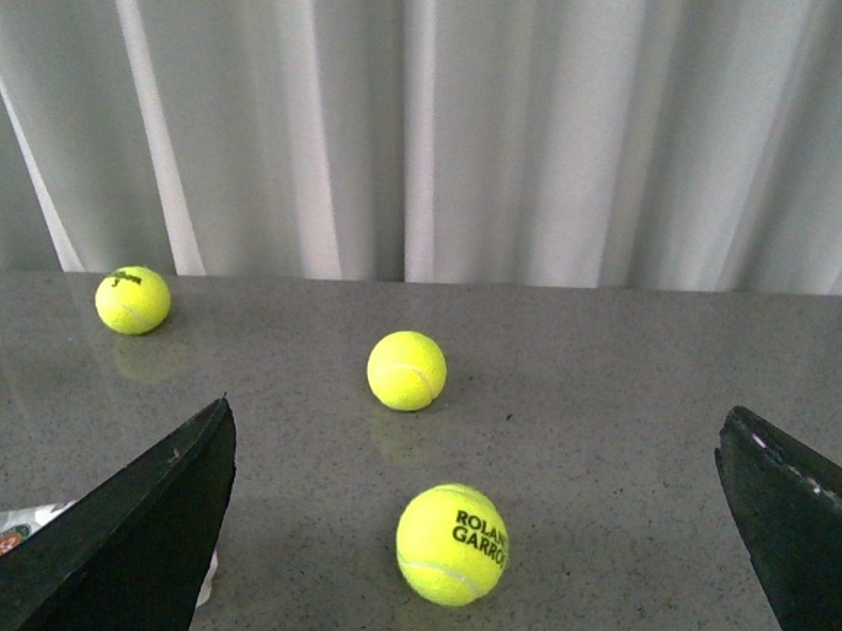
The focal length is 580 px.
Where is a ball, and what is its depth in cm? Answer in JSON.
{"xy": [407, 370], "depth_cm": 47.3}
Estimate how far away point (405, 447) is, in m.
0.471
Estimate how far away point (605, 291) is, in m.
0.696
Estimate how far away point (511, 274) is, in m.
0.738
